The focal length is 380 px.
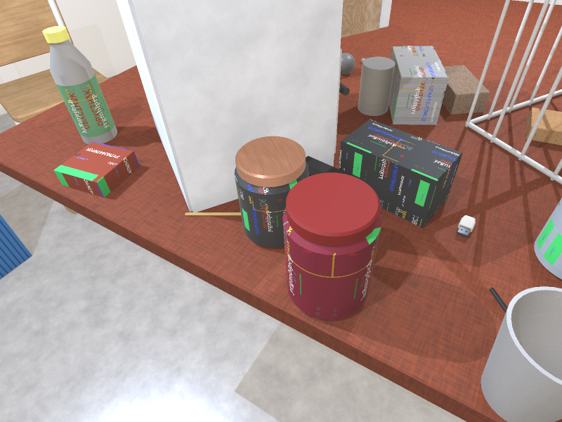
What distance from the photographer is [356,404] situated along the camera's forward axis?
3.722 ft

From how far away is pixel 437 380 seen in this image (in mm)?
327

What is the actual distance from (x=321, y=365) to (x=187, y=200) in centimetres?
93.3

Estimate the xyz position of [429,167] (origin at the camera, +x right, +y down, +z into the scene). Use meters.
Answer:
(0.164, -0.048, 0.420)

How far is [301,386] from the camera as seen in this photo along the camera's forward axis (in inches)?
46.48

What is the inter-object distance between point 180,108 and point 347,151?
0.202 metres

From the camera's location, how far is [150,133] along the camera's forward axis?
63.9 centimetres

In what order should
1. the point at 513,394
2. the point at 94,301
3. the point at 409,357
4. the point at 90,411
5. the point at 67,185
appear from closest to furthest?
the point at 513,394 < the point at 409,357 < the point at 67,185 < the point at 90,411 < the point at 94,301

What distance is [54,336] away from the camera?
4.415ft

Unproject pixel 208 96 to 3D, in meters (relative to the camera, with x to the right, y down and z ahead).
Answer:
(-0.076, -0.121, 0.403)

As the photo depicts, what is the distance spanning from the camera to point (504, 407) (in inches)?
11.48

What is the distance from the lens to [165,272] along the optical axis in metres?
1.527

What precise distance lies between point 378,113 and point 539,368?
0.483 meters

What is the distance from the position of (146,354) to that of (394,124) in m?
1.108

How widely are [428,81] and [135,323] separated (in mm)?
1242

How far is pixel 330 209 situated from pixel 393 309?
0.460 ft

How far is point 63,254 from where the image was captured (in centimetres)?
162.5

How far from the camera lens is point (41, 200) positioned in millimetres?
1892

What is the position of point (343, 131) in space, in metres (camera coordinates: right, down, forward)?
(0.101, -0.129, 0.617)

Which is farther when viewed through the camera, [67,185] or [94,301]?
[94,301]

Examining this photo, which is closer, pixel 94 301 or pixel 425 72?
pixel 425 72

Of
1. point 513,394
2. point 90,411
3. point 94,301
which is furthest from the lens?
point 94,301
